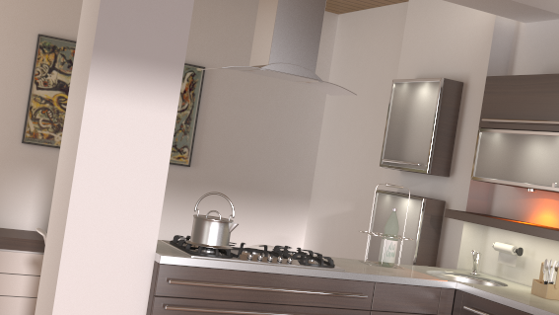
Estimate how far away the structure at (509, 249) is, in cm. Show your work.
Opposite edges: (492, 245), (523, 252)
Physical span ≈ 18.2 cm
Apparent span = √((523 - 492)² + (252 - 245)²) = 32 px
Focal length ≈ 870 px
Distance from the camera = focal length · physical span / apparent span = 870 · 18.2 / 32 = 494.8 cm
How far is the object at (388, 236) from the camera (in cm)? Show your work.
Opposite edges: (394, 208), (387, 265)
Physical span ≈ 31.5 cm
Apparent span = √((394 - 387)² + (265 - 208)²) = 57 px
Distance from the camera = focal length · physical span / apparent span = 870 · 31.5 / 57 = 480.8 cm
